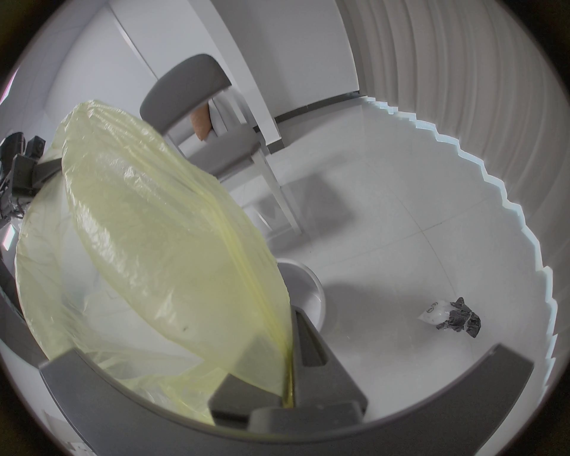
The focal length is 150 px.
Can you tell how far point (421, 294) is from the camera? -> 382 mm, roughly.
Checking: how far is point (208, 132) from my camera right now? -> That's 977 mm.
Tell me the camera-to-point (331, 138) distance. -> About 1043 mm.
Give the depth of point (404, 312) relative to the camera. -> It's about 380 mm away.
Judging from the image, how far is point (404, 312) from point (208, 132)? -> My estimate is 1510 mm.
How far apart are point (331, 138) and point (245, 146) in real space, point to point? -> Around 951 mm, point to point.
